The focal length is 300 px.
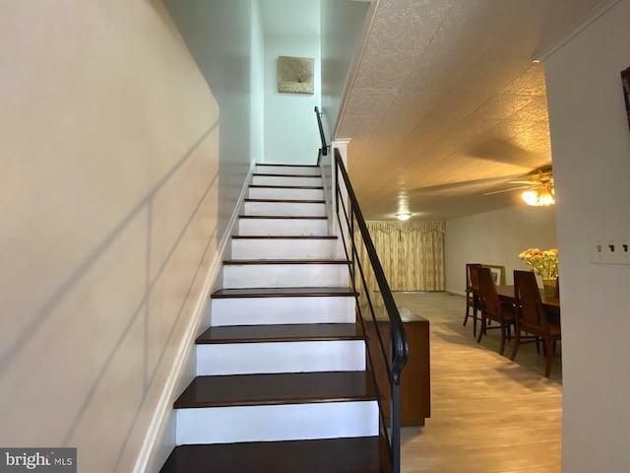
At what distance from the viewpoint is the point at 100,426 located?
813mm

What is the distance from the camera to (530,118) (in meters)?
2.09

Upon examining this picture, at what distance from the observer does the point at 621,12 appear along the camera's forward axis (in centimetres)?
107

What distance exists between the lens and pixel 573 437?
1.25m

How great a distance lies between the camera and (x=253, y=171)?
3.59 meters

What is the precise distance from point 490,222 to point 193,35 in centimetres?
735

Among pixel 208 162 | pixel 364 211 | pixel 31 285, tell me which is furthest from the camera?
pixel 364 211

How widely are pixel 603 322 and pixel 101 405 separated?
1.74 meters

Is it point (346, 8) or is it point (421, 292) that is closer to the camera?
point (346, 8)

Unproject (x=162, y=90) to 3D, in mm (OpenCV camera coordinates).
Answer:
(-608, -585, 1182)

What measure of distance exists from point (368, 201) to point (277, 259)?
3413mm

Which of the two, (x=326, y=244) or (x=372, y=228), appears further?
(x=372, y=228)

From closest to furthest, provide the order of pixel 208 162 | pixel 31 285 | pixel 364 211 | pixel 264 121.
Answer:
pixel 31 285, pixel 208 162, pixel 264 121, pixel 364 211

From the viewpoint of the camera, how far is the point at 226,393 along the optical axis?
1.33 m

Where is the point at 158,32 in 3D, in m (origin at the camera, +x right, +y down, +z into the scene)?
(-0.60, -0.78, 1.13)

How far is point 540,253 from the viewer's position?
357 centimetres

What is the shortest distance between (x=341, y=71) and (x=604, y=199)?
5.82 feet

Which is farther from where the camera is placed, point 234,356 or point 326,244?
point 326,244

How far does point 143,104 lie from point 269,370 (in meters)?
1.31

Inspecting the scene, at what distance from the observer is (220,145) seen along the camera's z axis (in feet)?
6.84

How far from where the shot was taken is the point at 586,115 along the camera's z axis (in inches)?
47.5

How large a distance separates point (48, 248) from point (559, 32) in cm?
192

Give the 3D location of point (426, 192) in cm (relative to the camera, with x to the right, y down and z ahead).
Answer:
(178, -70, 471)
